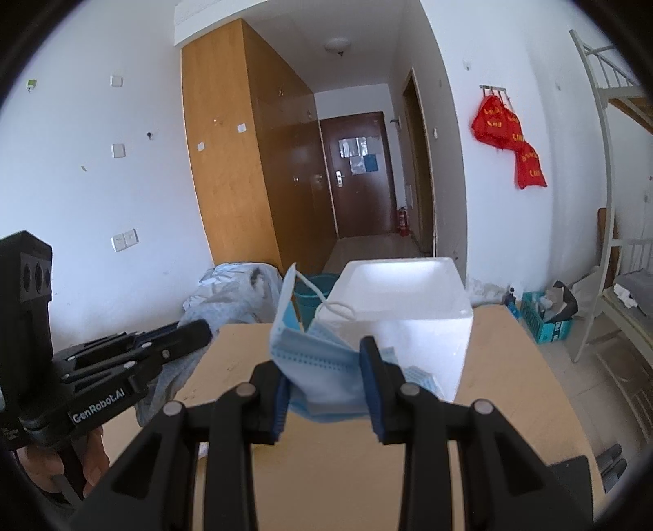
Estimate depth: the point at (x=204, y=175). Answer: 155.6 cm
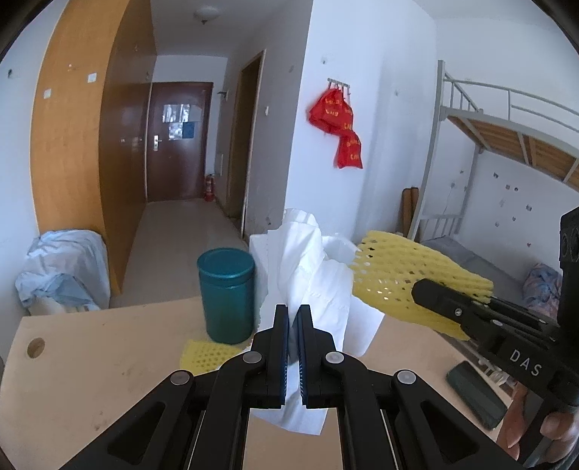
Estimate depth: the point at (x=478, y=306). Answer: 9.9 cm
